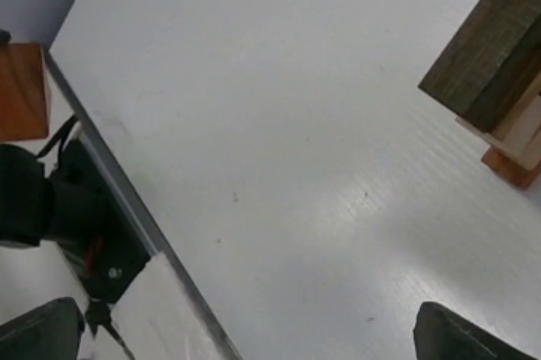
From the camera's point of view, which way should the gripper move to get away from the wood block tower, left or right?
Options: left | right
left
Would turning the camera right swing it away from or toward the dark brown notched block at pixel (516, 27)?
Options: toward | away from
toward
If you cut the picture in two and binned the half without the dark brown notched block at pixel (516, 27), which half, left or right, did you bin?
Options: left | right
left
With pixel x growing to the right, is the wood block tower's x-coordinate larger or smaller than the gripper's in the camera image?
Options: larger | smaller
larger
